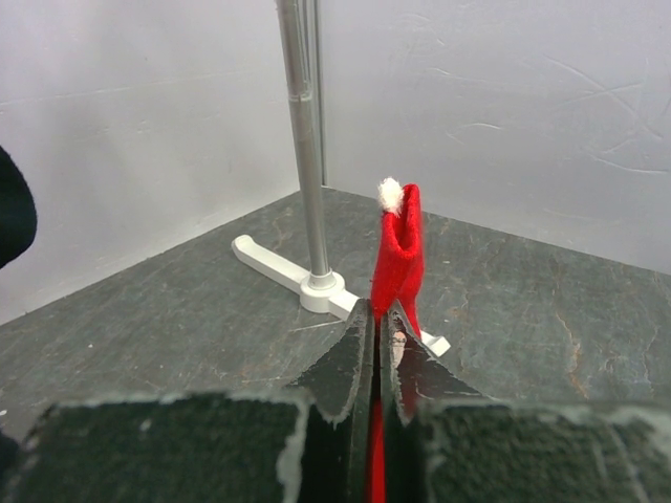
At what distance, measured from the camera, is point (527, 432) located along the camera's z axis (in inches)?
1.19

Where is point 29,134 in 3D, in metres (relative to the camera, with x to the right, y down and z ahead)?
(-0.360, -0.139, 0.576)

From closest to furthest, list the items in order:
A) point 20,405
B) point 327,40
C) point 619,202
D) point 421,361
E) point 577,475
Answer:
point 577,475
point 421,361
point 20,405
point 619,202
point 327,40

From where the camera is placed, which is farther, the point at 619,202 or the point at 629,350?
the point at 619,202

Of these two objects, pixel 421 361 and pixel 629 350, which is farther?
pixel 629 350

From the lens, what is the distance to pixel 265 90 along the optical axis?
0.836 metres

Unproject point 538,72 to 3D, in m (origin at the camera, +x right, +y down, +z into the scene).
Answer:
(0.308, -0.272, 0.655)

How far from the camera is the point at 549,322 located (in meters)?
0.532

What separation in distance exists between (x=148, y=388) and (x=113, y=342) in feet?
0.318

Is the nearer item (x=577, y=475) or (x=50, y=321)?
(x=577, y=475)

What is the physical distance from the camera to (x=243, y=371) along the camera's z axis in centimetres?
48.5

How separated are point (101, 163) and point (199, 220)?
183mm

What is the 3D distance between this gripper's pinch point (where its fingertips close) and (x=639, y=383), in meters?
0.433

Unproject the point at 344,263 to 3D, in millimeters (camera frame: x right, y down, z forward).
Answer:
(15, 18, 675)

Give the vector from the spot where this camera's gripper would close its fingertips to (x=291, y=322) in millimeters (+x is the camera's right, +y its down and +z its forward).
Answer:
(-66, 66, 407)

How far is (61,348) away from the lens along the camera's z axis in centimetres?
53.3

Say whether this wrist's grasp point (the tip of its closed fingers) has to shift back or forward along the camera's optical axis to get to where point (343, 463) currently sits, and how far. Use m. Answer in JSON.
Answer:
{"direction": "back", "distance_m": 0.098}

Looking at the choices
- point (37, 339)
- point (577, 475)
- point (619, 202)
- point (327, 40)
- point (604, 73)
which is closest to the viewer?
point (577, 475)

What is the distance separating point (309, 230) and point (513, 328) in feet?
0.885

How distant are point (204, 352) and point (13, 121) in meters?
0.349

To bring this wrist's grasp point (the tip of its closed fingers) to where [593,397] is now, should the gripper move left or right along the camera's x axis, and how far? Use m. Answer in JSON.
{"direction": "right", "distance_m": 0.243}

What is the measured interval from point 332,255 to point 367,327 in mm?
582

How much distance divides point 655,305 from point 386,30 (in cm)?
60.9

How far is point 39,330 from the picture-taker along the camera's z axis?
0.563 m

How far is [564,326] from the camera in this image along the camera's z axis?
0.522m

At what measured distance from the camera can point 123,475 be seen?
0.032 metres

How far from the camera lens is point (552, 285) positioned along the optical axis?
1.968ft
